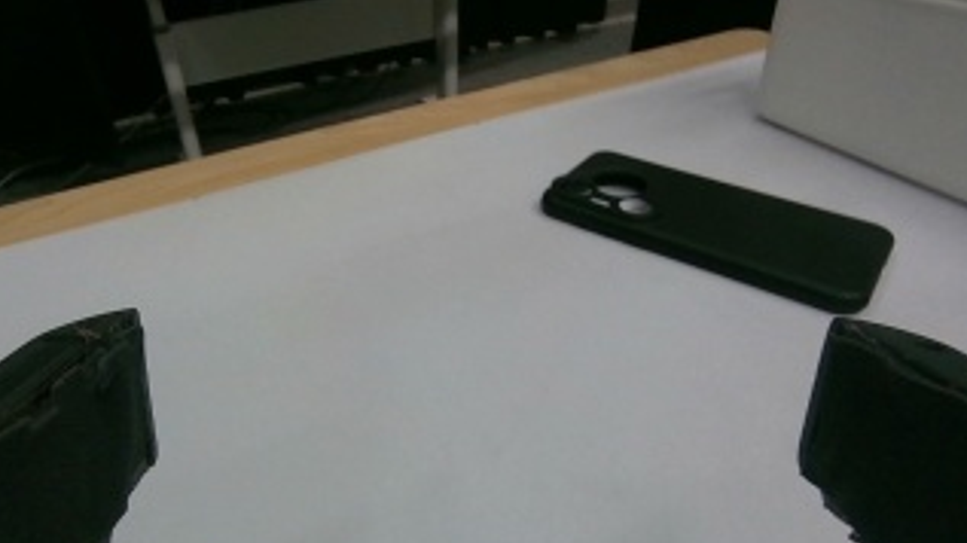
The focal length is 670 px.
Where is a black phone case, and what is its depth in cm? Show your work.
Location: (794, 248)
Endpoints: (573, 174), (877, 276)
Size in the image = √((877 − 573)² + (276 − 174)²) = 321 px
Real size ≈ 15.6 cm
Distance = focal length × real size ÷ size in the image = 670 × 15.6 ÷ 321 = 32.6 cm
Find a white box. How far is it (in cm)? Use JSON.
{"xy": [910, 71], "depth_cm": 35.8}
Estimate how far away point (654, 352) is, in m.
0.280
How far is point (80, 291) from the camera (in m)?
0.325
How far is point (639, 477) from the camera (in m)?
0.231
